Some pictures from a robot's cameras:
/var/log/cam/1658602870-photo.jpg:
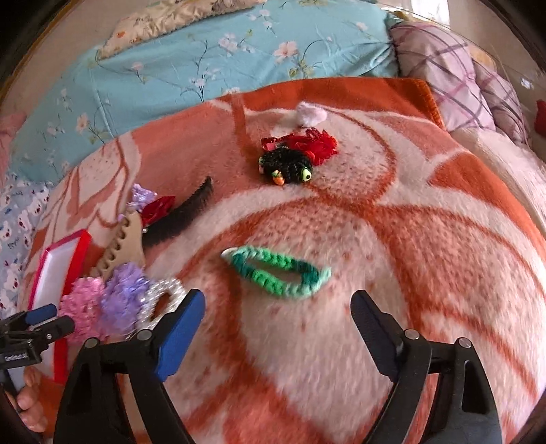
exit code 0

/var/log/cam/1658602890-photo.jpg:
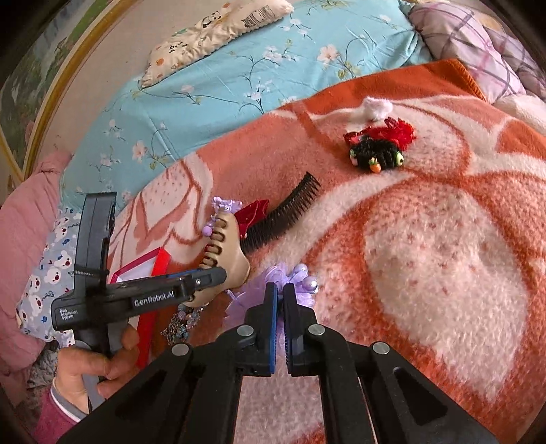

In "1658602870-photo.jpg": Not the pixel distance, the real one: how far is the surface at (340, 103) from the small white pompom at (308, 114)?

13.5 centimetres

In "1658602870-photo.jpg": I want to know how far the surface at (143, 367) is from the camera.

5.2 centimetres

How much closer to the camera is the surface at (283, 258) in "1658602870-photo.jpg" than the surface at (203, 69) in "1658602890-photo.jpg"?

21.6 centimetres

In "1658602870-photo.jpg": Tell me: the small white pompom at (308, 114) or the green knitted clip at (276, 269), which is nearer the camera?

the green knitted clip

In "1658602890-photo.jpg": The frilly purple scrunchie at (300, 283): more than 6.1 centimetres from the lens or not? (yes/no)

yes

